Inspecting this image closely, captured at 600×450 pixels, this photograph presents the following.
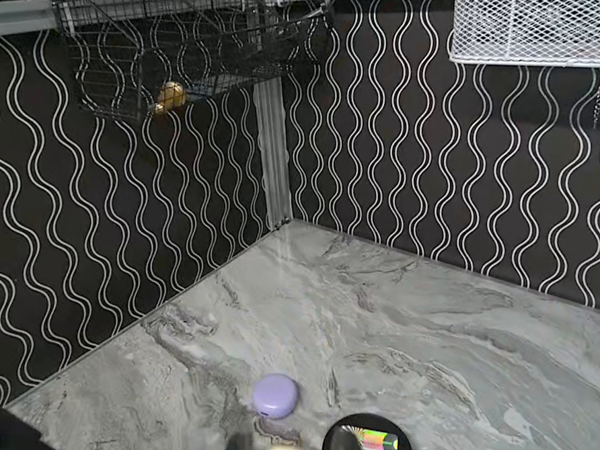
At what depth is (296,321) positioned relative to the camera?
62.1 centimetres

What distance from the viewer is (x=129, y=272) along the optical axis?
0.69 metres

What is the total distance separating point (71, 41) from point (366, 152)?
468mm

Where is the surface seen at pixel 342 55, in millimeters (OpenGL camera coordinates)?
(69, 263, -736)

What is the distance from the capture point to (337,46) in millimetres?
734

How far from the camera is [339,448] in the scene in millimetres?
89

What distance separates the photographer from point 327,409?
492 mm

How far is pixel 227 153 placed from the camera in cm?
80.2

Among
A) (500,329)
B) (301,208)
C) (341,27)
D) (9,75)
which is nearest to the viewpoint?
(9,75)

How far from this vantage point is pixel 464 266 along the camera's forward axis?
74.1cm

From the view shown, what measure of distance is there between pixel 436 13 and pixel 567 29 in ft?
0.76

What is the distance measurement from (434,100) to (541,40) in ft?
0.78

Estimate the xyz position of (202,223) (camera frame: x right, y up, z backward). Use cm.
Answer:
(-17.2, 0.4, -79.1)

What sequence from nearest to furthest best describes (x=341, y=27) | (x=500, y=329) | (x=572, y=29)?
(x=572, y=29) → (x=500, y=329) → (x=341, y=27)

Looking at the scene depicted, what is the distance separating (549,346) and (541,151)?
0.784 feet

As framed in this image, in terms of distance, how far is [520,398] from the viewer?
489 millimetres

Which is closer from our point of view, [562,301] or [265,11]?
[562,301]

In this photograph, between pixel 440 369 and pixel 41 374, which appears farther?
pixel 41 374

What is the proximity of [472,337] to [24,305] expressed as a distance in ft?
1.86

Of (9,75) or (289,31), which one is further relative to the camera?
(289,31)

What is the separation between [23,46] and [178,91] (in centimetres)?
17.8

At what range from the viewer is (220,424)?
1.587 ft

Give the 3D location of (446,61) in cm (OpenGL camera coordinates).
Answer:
(21.1, 22.1, -64.2)
